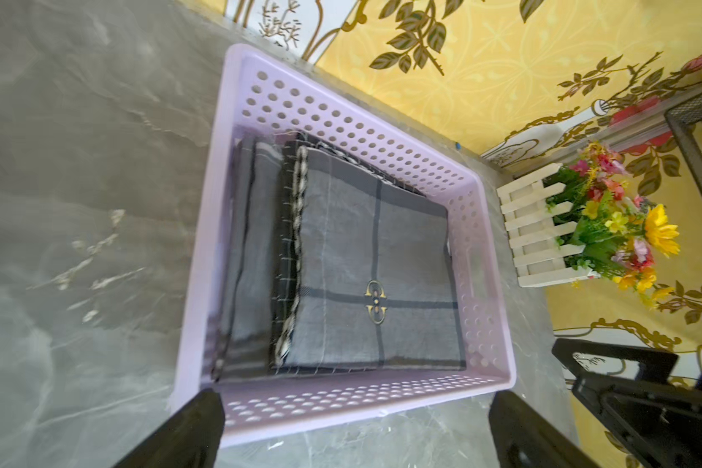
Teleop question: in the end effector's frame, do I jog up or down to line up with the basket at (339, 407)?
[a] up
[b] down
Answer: [b]
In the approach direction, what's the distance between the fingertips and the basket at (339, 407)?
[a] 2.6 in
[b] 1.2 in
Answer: [a]
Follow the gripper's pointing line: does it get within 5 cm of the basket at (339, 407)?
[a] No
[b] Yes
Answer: [a]
